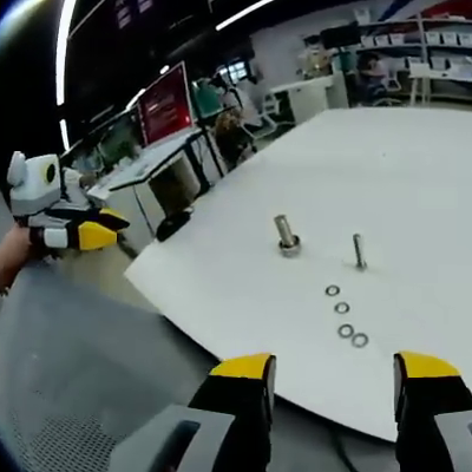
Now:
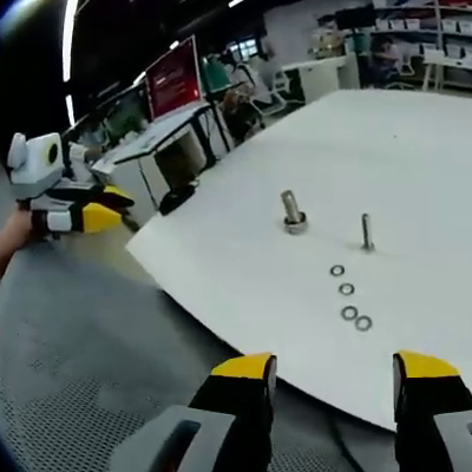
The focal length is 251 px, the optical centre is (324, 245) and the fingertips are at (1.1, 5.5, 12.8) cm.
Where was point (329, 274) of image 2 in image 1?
[325, 294]
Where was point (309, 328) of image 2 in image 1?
[307, 347]
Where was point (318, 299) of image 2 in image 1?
[314, 319]
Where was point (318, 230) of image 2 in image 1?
[311, 252]
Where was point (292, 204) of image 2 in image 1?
[285, 228]
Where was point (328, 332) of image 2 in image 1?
[326, 351]
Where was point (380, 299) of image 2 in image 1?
[375, 315]
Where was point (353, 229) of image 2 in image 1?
[346, 249]
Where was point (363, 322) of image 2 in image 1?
[359, 339]
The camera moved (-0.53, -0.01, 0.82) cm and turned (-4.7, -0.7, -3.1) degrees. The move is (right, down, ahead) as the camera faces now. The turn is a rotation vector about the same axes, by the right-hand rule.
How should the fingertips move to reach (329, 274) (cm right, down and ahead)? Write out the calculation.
Match in image 1: (325, 294)
Lens distortion: small
Without the rotation = (325, 294) rotated by (4.7, 0.7, 3.1) degrees = (326, 273)
Shift in x = 326 - 329 = -3 px, too small to triangulate
Depth ≈ 31.9 cm
Right of the camera = (x - centre x) * depth / focal length = (329 - 324) * 31.9 / 251 = 0.6 cm
Down from the camera = (y - centre y) * depth / focal length = (274 - 245) * 31.9 / 251 = 3.7 cm
Offset = (right, down, depth) - fingertips = (0.6, 3.7, 31.9) - (1.1, 5.5, 12.8) = (-0.5, -1.8, 19.1) cm
Would the fingertips close on that exact spot? no
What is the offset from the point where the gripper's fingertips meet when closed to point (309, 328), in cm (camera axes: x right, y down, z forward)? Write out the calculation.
Match in image 1: (307, 347)
Lens distortion: small
Without the rotation = (307, 347) rotated by (4.7, 0.7, 3.1) degrees = (306, 323)
Shift in y = 323 - 328 = -5 px, too small to triangulate
Depth ≈ 27.1 cm
Right of the camera ≈ -1.6 cm
Down from the camera ≈ 9.4 cm
Offset = (right, down, depth) - fingertips = (-1.6, 9.4, 27.1) - (1.1, 5.5, 12.8) = (-2.7, 3.9, 14.3) cm
Would the fingertips close on that exact spot? no
